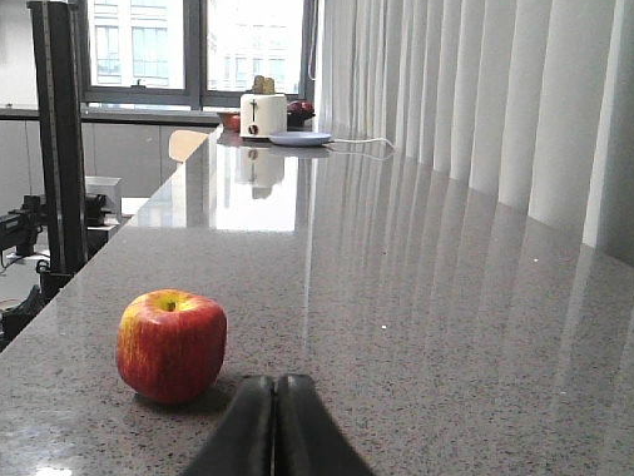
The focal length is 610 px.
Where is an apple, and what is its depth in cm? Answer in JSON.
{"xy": [171, 336], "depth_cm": 38.3}
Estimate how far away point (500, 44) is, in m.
1.168
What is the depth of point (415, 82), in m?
1.698
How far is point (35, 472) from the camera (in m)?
0.321
